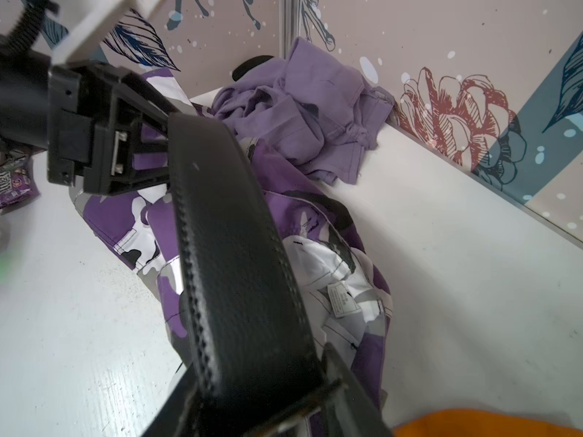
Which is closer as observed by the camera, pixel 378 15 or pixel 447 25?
pixel 447 25

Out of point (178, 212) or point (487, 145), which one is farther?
point (487, 145)

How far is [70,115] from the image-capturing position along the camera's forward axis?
0.129 metres

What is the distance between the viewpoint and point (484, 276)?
34.1 cm

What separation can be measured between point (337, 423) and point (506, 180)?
518mm

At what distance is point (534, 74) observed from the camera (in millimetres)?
371

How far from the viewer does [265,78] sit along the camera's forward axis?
51.9 centimetres

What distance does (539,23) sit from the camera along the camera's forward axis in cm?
34.8

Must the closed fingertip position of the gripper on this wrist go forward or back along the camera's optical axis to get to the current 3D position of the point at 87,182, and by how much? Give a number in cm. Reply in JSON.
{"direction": "forward", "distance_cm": 5.3}

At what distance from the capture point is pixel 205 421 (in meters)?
0.064

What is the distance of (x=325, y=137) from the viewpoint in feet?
1.467

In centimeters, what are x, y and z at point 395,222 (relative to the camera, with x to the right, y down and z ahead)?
(15.3, 0.5, 38.5)

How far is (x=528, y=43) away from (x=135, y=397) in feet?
2.086

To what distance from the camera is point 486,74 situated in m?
0.410

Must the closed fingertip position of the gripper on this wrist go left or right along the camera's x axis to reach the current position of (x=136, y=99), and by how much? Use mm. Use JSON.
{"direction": "left", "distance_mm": 88}

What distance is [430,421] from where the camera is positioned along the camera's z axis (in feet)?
0.818

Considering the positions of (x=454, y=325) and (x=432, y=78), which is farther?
(x=432, y=78)

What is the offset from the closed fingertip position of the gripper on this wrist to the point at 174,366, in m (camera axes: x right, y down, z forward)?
(-0.122, 0.104, 0.167)

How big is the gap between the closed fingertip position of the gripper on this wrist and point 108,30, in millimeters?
190

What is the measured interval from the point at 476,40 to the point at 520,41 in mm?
55

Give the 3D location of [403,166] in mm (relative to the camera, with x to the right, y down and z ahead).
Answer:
(193, -85, 453)

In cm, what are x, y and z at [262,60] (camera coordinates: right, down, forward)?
(-8.4, -41.5, 68.3)

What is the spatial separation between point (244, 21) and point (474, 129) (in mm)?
562

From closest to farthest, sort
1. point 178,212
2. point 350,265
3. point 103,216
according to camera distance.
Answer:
point 178,212 → point 350,265 → point 103,216

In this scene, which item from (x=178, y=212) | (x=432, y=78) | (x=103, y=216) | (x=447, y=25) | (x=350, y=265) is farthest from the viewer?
(x=432, y=78)

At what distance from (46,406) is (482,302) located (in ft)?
1.646

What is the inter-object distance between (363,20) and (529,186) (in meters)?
0.417
